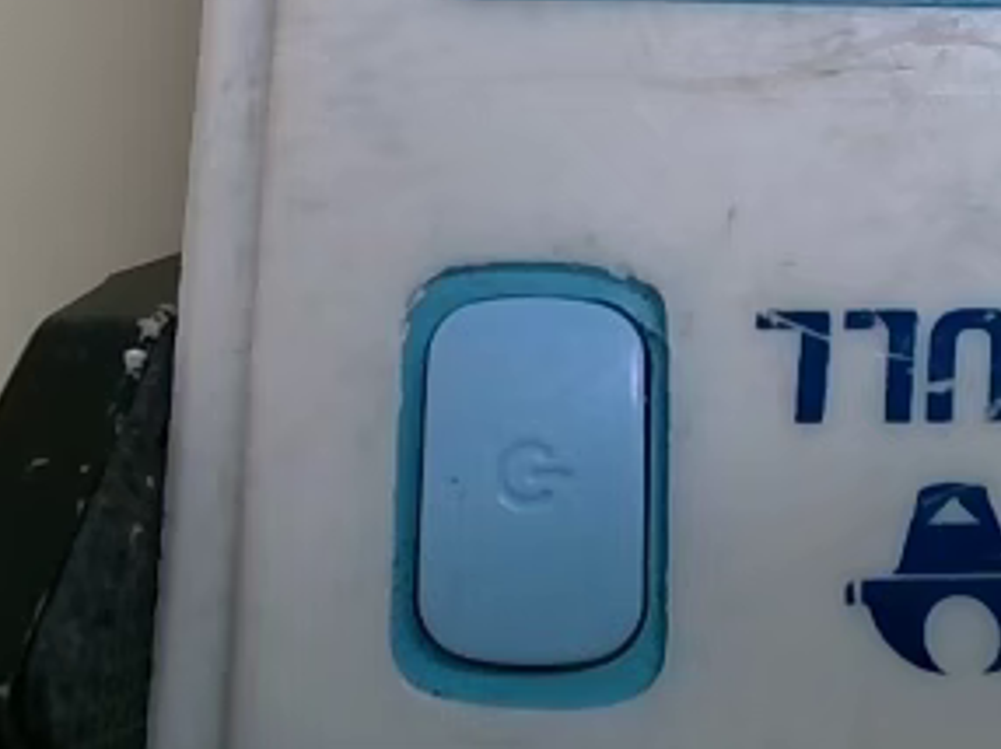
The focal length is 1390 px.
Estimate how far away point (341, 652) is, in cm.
6.9
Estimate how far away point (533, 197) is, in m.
0.07
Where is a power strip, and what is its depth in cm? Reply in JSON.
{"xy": [736, 467], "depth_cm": 7.1}
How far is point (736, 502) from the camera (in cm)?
7.0
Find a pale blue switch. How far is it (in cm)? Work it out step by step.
Pixel: (533, 397)
Endpoints: (533, 299), (533, 666)
Span in the image = 666 − 299 = 367 px
Physical span ≈ 1.8 cm
Depth = focal length × physical span ÷ span in the image = 1390 × 1.8 ÷ 367 = 6.8 cm
